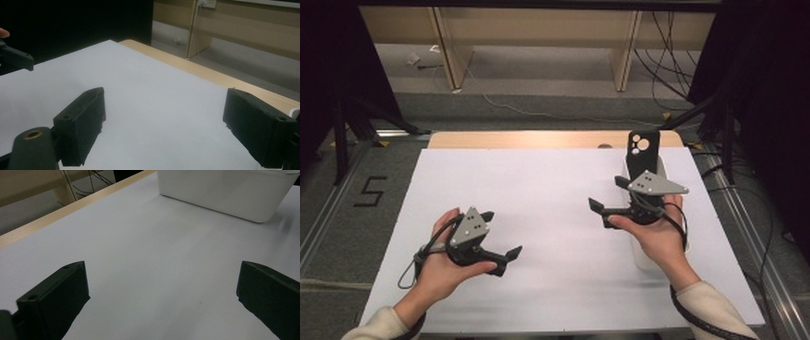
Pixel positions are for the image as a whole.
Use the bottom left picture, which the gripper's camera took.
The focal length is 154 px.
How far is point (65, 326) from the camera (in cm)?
7.0
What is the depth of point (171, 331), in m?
0.177
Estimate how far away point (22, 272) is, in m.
0.249
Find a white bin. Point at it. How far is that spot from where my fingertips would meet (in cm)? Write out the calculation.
Where the fingertips would meet: at (162, 265), depth ~ 11.4 cm
White bin: at (226, 191), depth ~ 30.3 cm
Forward = object depth - fingertip depth = 30.3 - 11.4 = 18.9 cm
Right of the fingertips ~ 14.3 cm
Down from the fingertips ~ -13.4 cm
Total distance = sqrt(forward**2 + right**2 + down**2) = sqrt(18.9**2 + 14.3**2 + (-13.4)**2) = 27.2 cm
